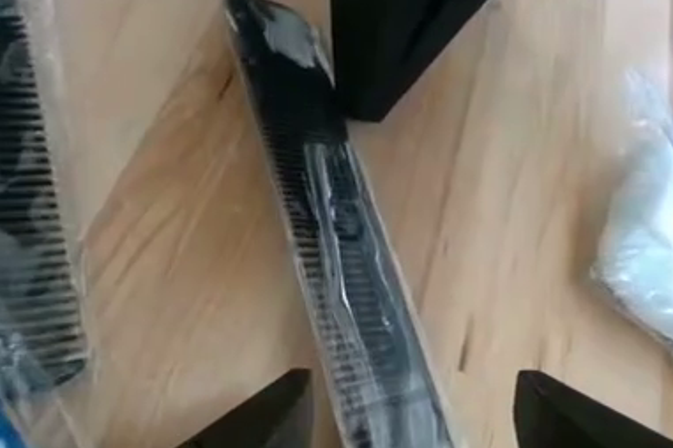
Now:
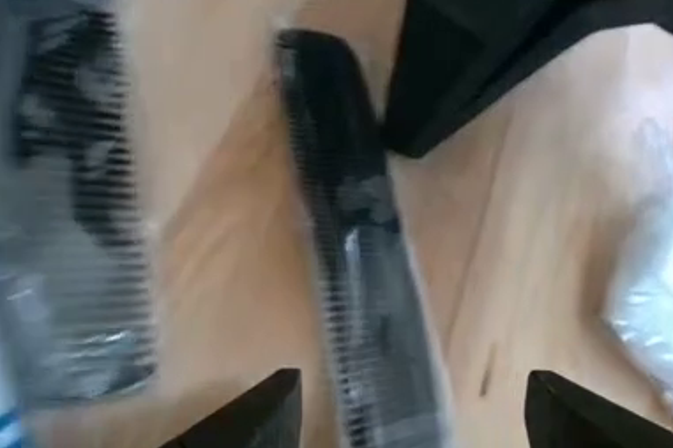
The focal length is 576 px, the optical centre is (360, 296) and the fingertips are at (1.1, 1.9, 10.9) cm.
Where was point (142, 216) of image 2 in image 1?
[62, 215]
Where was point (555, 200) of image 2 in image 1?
[532, 155]
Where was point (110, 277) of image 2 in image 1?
[33, 277]
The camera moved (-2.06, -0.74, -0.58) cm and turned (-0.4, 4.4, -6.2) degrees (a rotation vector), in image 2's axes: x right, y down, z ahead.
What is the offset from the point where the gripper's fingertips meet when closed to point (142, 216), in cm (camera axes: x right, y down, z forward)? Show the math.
Match in image 1: (62, 215)
Lens distortion: small
Without the rotation = (62, 215) rotated by (0.4, -4.4, 6.2) degrees = (15, 172)
Parallax in x = 15 - 142 = -127 px
Pixels from centre = 15 - 360 = -345 px
Depth = (focal length * move right - pixels from centre * move ahead) / parallax = (576 * (-2.06) - (-345) * (-0.58)) / (-127) = (-1186.56 - 200.1) / (-127) = -1386.66 / (-127) = 10.9 cm
Right of the camera = (x - centre x) * depth / focal length = (142 - 360) * 10.9 / 576 = -4.1 cm
Down from the camera = (y - centre y) * depth / focal length = (216 - 296) * 10.9 / 576 = -1.5 cm
From the fingertips = (right, down, depth) - fingertips = (-4.1, -1.5, 10.9) - (1.1, 1.9, 10.9) = (-5.2, -3.4, 0.0) cm
Between the fingers? no
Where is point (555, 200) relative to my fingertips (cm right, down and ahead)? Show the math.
Match in image 1: (532, 155)
Lens distortion: small
Without the rotation = (532, 155) rotated by (0.4, -4.4, 6.2) degrees = (499, 170)
Parallax in x = 499 - 555 = -56 px
Pixels from centre = 499 - 360 = 139 px
Depth = (focal length * move right - pixels from centre * move ahead) / parallax = (576 * (-2.06) - 139 * (-0.58)) / (-56) = (-1186.56 - (-80.62)) / (-56) = -1105.94 / (-56) = 19.7 cm
Right of the camera = (x - centre x) * depth / focal length = (555 - 360) * 19.7 / 576 = 6.7 cm
Down from the camera = (y - centre y) * depth / focal length = (200 - 296) * 19.7 / 576 = -3.3 cm
From the fingertips = (right, down, depth) - fingertips = (6.7, -3.3, 19.7) - (1.1, 1.9, 10.9) = (5.6, -5.2, 8.8) cm
Between the fingers? no
